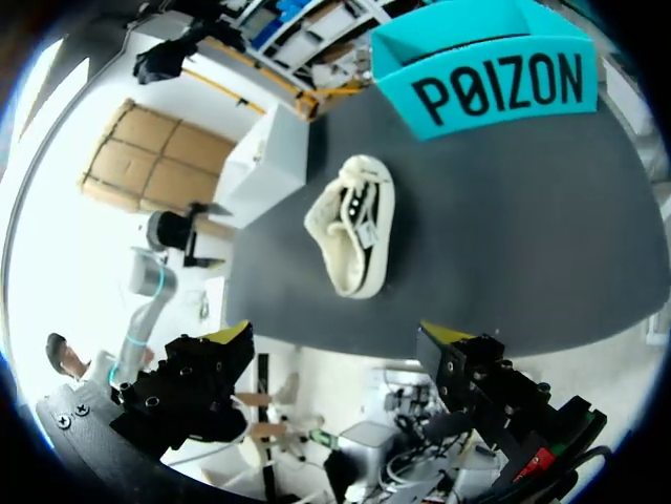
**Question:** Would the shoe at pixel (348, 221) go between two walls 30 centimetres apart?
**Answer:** yes

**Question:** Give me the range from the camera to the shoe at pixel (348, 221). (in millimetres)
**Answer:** about 303 millimetres

